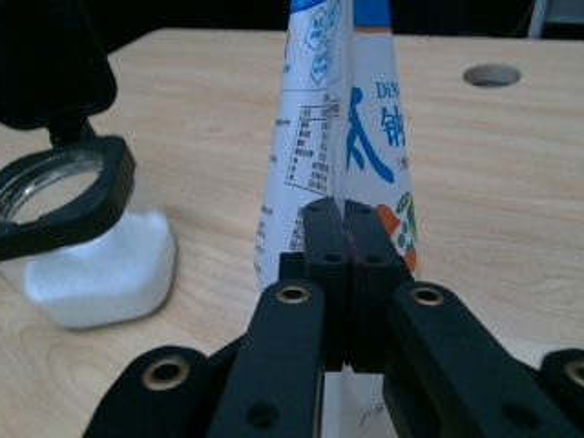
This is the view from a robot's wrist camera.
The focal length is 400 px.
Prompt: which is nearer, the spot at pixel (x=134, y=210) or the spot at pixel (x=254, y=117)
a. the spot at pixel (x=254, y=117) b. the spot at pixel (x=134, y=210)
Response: b. the spot at pixel (x=134, y=210)

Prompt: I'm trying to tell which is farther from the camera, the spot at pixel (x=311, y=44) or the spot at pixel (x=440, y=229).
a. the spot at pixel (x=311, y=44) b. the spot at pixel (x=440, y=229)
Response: b. the spot at pixel (x=440, y=229)

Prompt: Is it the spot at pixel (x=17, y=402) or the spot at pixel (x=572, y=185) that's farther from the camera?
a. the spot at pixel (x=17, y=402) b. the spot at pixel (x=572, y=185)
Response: b. the spot at pixel (x=572, y=185)

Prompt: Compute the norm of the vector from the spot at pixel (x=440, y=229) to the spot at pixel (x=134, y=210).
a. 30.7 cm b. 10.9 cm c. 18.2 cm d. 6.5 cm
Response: c. 18.2 cm

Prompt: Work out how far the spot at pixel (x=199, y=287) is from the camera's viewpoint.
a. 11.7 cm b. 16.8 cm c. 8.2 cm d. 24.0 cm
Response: d. 24.0 cm

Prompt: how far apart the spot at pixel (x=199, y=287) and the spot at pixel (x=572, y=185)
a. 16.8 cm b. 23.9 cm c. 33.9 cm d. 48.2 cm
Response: b. 23.9 cm

